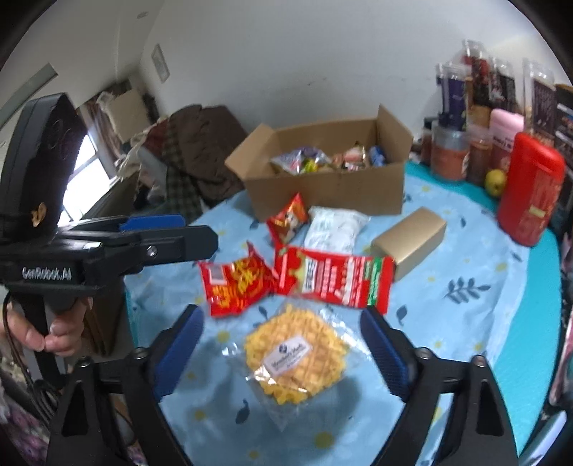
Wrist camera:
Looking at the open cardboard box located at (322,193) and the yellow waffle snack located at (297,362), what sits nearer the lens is the yellow waffle snack.
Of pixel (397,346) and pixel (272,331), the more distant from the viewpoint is pixel (272,331).
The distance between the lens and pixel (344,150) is 46.4 cm.
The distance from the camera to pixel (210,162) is 80.0 cm.
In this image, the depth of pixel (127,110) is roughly 191.7 cm.
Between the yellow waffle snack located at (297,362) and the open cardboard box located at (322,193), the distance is 21.7 cm.
